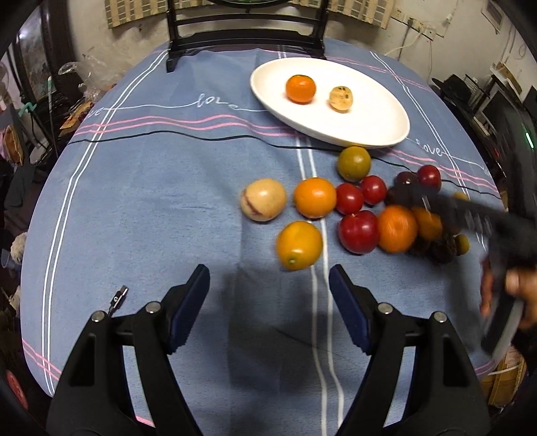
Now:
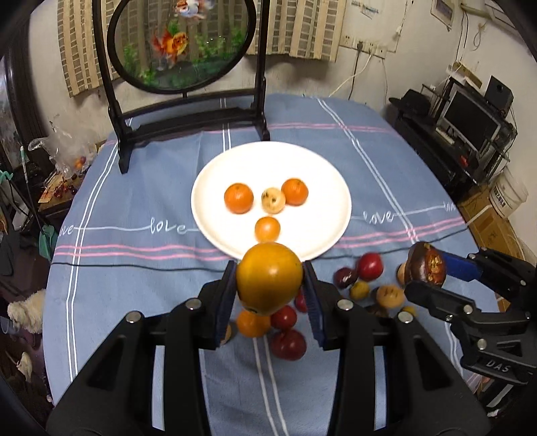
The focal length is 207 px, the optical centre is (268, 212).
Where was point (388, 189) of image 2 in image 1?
[436, 132]
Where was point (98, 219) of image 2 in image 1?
[134, 102]
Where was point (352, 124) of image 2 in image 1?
[403, 77]
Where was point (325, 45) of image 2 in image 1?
[378, 12]
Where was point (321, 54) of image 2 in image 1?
[372, 19]
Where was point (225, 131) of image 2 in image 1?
[281, 52]
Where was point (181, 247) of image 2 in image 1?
[232, 117]
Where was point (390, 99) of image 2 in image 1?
[433, 79]
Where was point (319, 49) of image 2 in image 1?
[371, 15]
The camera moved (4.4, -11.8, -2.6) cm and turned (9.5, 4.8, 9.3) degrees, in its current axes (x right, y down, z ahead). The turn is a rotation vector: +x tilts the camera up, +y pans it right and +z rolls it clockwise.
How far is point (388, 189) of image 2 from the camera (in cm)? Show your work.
Same point in image 1: (436, 132)
Lens distortion: too large to triangulate
Depth ≈ 37.7 cm
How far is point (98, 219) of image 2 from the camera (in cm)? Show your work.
Same point in image 1: (134, 102)
Lens distortion: too large to triangulate
Depth ≈ 28.5 cm
